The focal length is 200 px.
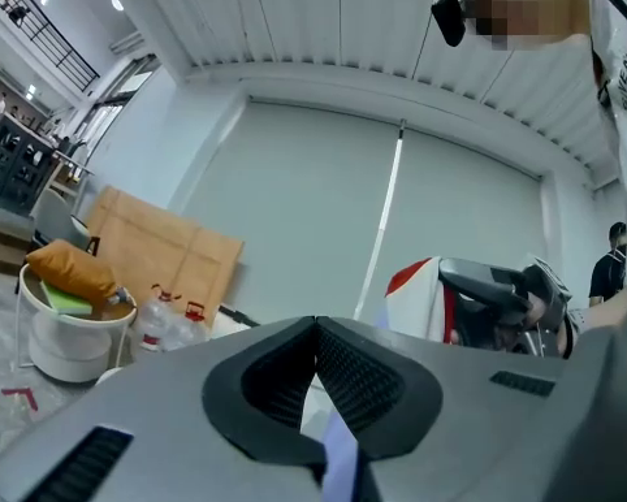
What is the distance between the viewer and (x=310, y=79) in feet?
5.269

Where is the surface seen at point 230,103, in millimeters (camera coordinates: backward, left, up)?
(-1769, 964, 1672)

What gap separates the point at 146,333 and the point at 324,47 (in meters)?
2.907

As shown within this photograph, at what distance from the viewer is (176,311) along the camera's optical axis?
113.6 cm

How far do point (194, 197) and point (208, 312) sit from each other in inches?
47.81

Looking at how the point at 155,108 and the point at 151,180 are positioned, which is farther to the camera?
the point at 155,108

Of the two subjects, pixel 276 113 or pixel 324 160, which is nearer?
pixel 324 160

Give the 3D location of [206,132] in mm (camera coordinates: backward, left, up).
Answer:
(-1681, 1147, 1229)

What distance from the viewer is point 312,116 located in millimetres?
1851

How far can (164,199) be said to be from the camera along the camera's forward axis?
158.0cm

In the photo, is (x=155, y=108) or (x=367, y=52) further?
(x=155, y=108)

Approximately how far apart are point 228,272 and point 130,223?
1.263 metres

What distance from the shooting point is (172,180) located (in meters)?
1.611

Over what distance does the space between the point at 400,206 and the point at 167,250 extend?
2.035m

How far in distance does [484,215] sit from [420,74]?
1.549 metres

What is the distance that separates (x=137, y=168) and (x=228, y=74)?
1616mm

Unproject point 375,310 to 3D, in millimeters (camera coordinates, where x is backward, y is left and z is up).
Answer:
(-1498, -480, -471)

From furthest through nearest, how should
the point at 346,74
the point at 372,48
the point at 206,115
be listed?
the point at 206,115 > the point at 346,74 > the point at 372,48

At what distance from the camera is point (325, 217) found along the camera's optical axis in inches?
64.82

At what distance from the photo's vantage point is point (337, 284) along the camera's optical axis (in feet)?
5.094

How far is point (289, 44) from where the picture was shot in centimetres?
140.9

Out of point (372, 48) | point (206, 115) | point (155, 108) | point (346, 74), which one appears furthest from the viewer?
point (155, 108)

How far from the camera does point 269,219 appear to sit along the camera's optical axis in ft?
5.541
